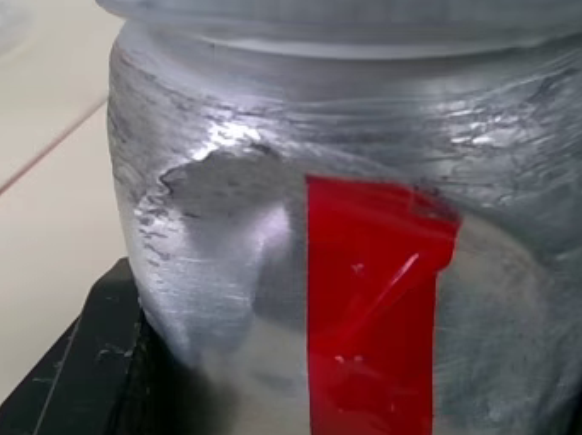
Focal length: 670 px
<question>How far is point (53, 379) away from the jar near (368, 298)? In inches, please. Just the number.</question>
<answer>1.2</answer>
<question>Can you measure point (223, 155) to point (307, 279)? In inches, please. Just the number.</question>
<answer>0.5</answer>
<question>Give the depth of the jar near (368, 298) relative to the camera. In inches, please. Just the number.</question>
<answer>2.2</answer>
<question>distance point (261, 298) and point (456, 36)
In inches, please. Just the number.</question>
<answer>1.1</answer>
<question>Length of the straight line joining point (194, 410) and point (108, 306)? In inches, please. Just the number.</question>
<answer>0.6</answer>
